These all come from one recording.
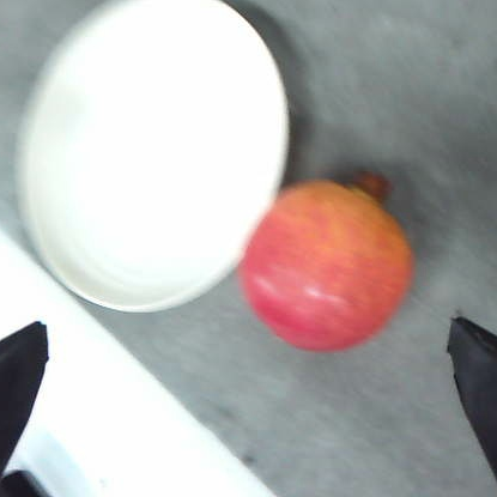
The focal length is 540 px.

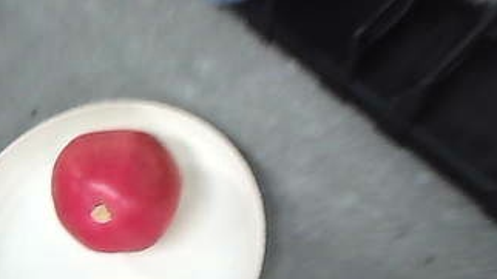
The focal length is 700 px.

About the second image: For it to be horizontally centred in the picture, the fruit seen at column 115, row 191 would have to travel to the right.
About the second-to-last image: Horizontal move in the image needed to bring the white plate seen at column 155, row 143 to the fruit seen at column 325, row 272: right.
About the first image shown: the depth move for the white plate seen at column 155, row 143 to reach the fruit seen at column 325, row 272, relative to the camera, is closer
